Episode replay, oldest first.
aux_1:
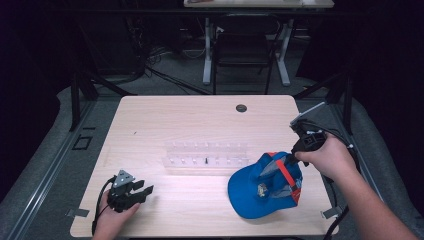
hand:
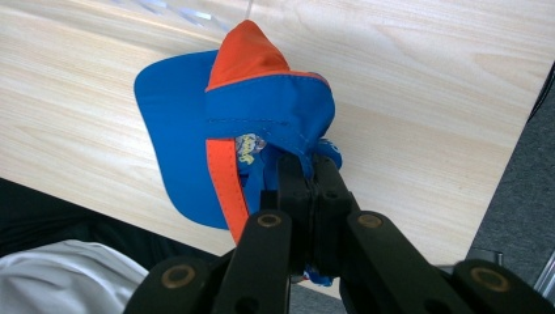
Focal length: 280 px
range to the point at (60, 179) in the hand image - 33 centimeters
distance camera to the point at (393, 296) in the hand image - 5 centimeters
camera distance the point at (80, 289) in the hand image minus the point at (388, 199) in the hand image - 11 centimeters
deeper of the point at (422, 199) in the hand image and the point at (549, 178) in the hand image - the point at (549, 178) in the hand image
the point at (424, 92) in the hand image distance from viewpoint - 24 centimeters
